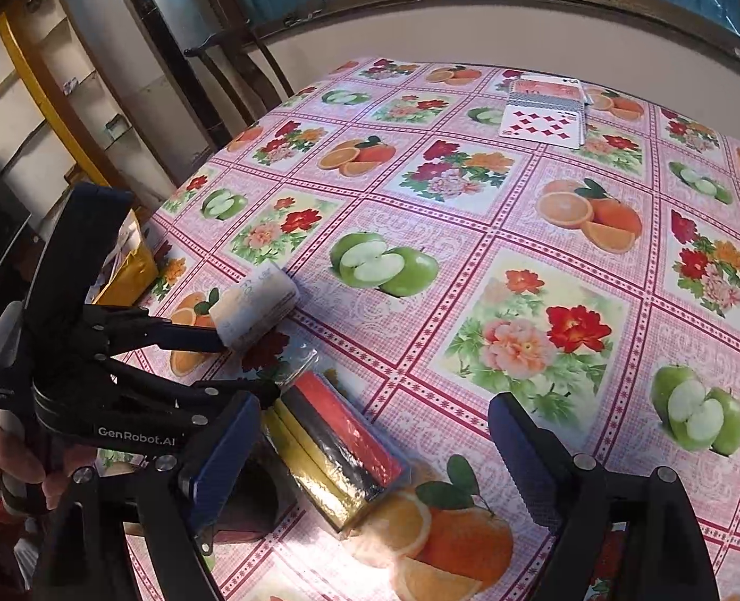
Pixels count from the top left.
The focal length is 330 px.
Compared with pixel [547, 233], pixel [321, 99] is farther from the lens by 24 centimeters.
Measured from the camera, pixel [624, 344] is 15 centimeters away.
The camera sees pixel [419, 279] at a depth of 22 centimeters.
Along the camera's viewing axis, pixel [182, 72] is 126 centimeters out.
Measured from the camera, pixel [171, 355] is 25 centimeters away.
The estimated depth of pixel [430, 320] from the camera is 20 centimeters.
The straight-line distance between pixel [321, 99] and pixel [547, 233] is 41 centimeters.
